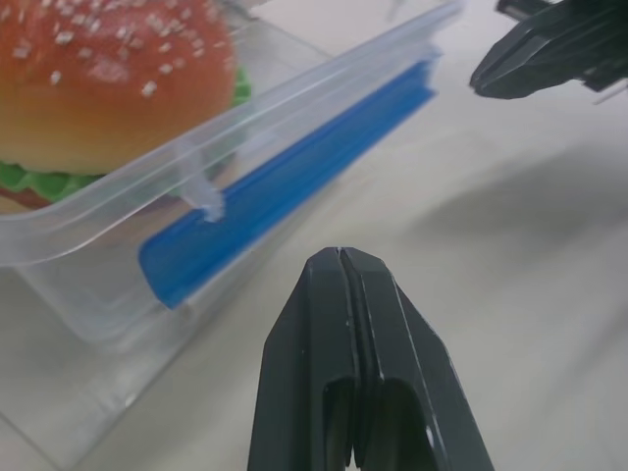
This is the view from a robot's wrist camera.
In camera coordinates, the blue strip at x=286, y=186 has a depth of 139 mm.
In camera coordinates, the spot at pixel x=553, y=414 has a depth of 155 mm.
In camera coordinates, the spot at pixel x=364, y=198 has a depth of 209 mm.
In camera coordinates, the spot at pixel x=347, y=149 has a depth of 158 mm.
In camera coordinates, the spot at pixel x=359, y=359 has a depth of 61 mm.
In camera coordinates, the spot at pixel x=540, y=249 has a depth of 208 mm.
